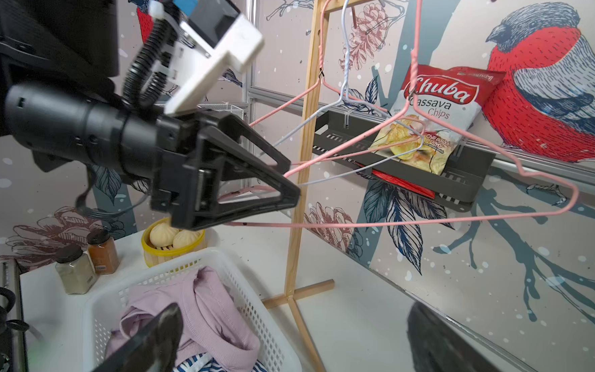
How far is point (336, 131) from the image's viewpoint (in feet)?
2.216

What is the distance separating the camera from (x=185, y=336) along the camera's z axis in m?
0.366

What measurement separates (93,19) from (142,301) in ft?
1.286

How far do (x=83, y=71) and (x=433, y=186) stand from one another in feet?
1.643

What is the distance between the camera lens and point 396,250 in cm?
71.4

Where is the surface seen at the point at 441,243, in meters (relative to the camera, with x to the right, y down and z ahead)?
(0.397, 0.147, 0.634)

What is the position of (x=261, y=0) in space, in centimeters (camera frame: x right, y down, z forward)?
(-12.7, -60.7, 78.7)

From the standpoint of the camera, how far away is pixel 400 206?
68.3cm

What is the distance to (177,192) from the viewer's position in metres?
0.151

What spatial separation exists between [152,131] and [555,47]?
649 millimetres

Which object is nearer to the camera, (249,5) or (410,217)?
(410,217)

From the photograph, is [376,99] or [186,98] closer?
[186,98]

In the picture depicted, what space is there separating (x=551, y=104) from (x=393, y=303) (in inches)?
20.82

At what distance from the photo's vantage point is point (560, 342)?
51.5 centimetres

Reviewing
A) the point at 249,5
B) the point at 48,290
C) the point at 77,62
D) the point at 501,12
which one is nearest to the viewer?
the point at 77,62

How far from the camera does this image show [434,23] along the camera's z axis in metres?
0.516

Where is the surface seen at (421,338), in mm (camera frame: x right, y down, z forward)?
(45, 51, 83)

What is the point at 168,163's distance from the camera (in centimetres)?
14.8

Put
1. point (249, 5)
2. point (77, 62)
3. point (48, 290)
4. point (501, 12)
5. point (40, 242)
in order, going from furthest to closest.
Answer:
1. point (249, 5)
2. point (40, 242)
3. point (48, 290)
4. point (501, 12)
5. point (77, 62)

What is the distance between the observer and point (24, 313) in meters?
0.476

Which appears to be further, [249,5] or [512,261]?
[249,5]

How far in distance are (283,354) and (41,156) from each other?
40.4 cm

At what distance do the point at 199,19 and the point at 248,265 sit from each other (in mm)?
618
